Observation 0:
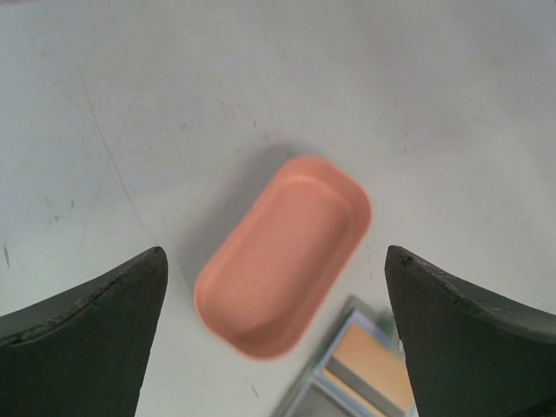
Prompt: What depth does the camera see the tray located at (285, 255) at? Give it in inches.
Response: 14.4 inches

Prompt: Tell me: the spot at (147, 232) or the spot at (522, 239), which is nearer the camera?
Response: the spot at (147, 232)

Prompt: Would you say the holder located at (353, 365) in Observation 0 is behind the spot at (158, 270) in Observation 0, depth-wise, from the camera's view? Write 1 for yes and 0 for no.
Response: 1

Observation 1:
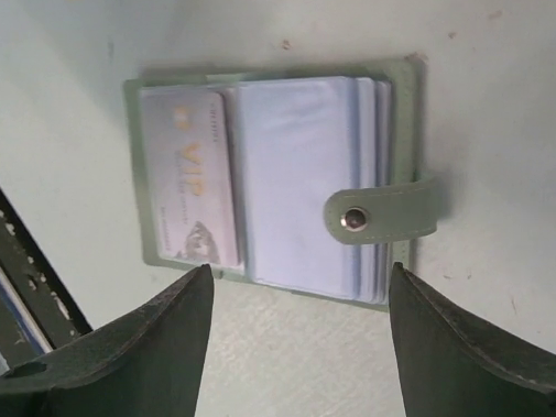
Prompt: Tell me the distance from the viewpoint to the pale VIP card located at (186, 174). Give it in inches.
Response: 9.7 inches

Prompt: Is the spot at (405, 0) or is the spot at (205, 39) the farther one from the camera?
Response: the spot at (205, 39)

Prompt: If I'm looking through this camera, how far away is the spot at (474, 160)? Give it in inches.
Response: 6.8 inches

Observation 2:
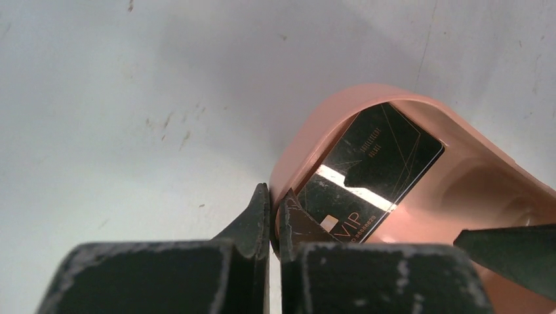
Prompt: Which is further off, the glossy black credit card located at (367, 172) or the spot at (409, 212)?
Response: the spot at (409, 212)

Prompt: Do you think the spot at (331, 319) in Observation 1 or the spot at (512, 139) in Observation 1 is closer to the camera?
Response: the spot at (512, 139) in Observation 1

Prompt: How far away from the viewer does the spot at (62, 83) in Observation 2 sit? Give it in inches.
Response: 5.5 inches

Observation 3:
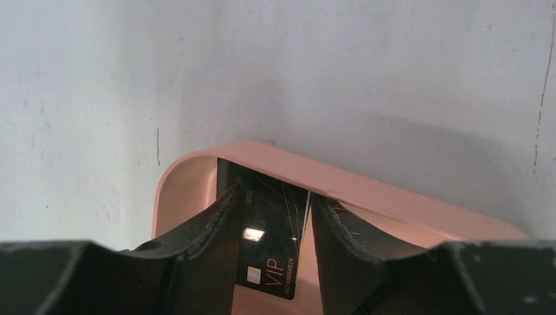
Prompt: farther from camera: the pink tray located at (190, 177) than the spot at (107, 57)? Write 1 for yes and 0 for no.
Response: 0

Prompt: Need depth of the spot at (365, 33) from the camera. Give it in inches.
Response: 5.2 inches

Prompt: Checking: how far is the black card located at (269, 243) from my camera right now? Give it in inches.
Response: 6.7 inches

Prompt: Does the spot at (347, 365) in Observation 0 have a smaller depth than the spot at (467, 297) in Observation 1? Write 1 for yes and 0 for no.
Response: 0

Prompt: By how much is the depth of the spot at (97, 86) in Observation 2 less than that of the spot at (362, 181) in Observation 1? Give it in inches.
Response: 2.0 inches

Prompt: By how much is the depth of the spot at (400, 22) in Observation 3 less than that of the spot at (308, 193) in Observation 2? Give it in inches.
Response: 1.3 inches

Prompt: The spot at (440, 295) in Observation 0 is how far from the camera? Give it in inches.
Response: 3.9 inches

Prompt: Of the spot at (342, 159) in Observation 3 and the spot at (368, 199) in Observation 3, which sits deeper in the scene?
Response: the spot at (342, 159) in Observation 3

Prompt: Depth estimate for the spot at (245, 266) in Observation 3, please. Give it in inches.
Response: 7.0 inches

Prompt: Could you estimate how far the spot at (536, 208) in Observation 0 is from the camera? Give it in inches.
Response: 17.4 inches

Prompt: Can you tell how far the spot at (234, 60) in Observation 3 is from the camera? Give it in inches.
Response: 6.2 inches

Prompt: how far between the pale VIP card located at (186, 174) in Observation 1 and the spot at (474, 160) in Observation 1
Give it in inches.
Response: 5.5 inches

